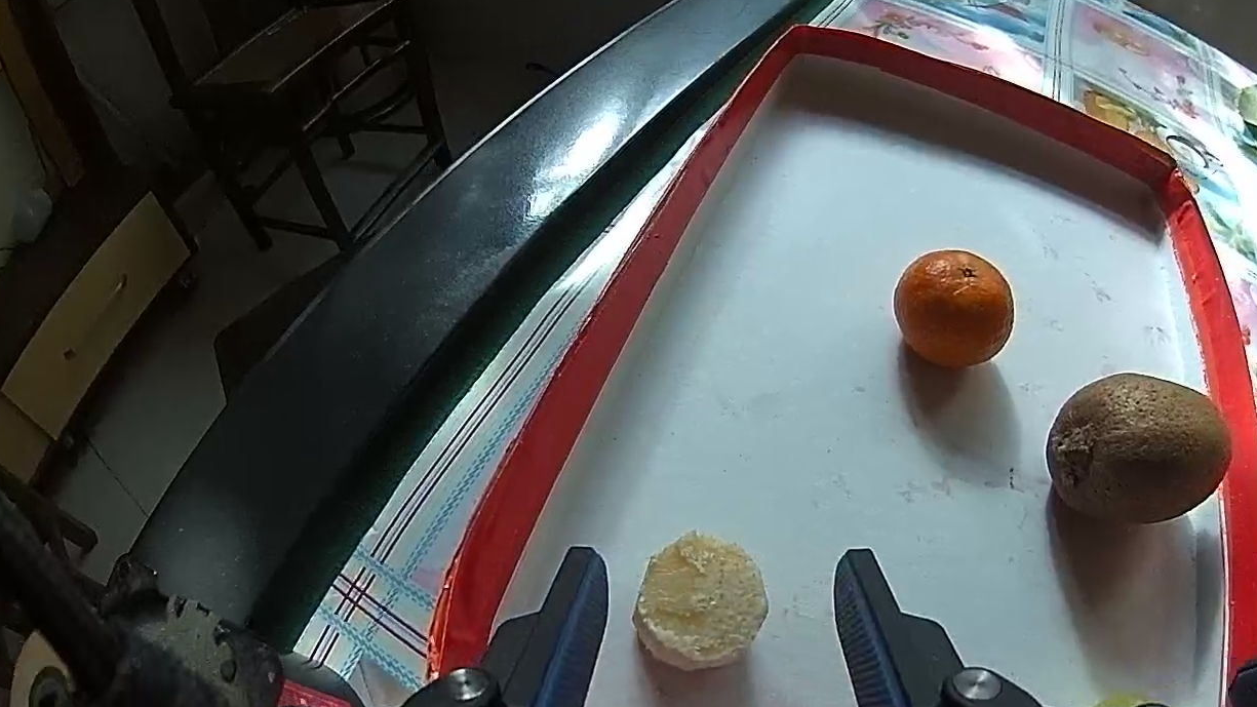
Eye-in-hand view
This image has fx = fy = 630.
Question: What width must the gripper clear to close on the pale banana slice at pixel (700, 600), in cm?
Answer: Around 2.6 centimetres across.

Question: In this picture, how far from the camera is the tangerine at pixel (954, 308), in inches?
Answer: It's roughly 6.5 inches from the lens.

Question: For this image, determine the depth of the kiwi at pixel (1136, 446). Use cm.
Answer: Around 12.9 centimetres.

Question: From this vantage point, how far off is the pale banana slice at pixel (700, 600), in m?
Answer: That's 0.122 metres.

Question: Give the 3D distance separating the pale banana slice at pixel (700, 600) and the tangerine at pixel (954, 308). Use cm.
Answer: Just about 10.3 centimetres.

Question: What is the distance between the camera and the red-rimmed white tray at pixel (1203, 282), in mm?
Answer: Depth: 196 millimetres.

